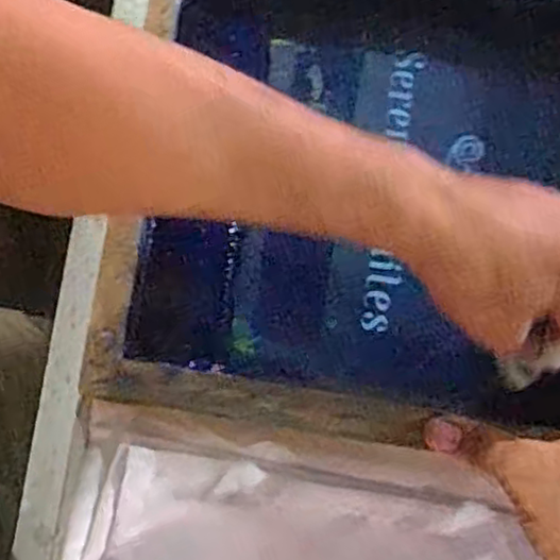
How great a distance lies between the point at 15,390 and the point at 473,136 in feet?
1.601

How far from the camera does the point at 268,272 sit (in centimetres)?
47.7

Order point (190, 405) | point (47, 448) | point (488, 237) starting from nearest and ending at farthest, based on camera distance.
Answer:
point (488, 237) → point (190, 405) → point (47, 448)

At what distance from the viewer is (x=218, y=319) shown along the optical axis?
46.7 cm

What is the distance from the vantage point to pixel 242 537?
17.58 inches

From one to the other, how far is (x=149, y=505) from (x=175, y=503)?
17 millimetres

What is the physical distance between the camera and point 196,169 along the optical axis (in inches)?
12.46

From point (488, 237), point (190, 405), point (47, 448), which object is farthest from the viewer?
point (47, 448)

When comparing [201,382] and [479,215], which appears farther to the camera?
[201,382]

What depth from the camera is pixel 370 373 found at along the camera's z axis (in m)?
0.470

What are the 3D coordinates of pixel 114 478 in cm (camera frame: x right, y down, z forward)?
(-10.5, 12.5, 44.8)

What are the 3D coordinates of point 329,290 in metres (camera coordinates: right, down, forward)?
(0.033, 0.007, 0.483)

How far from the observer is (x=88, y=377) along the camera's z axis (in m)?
0.421

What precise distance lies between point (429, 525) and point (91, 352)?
0.761 feet

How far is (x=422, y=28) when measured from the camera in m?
0.512

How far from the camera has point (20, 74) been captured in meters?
0.266

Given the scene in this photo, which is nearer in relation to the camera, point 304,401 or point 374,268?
point 304,401

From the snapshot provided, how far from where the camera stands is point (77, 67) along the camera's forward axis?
0.918ft

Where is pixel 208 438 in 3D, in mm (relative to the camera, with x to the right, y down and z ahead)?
(-46, 100, 453)

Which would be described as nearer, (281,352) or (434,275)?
(434,275)

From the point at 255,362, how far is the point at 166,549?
0.128 m

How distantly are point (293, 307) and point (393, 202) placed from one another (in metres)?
0.153

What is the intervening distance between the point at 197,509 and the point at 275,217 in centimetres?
20.6
